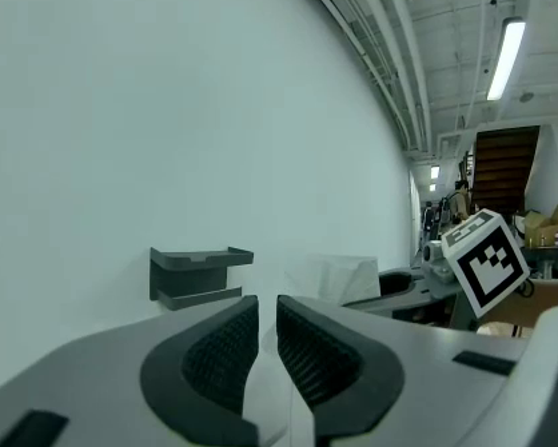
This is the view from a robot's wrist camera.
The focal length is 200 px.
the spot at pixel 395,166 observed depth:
2.45 m
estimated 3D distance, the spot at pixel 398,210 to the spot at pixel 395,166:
0.59 m
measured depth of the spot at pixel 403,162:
3.35 m
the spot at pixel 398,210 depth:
2.52 m
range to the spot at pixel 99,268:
0.25 m
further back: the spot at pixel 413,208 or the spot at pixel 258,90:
the spot at pixel 413,208
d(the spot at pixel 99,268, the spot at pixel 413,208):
5.18 m
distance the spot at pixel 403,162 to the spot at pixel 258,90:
3.79 m
